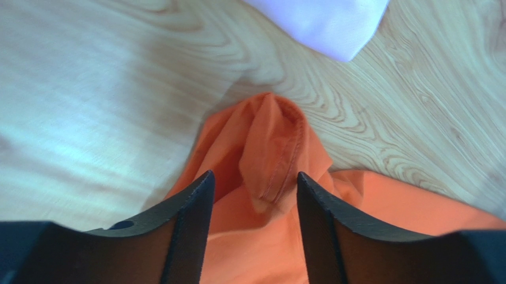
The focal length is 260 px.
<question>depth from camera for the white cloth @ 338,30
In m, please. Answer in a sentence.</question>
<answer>The white cloth @ 338,30 sits about 0.159 meters away.</answer>
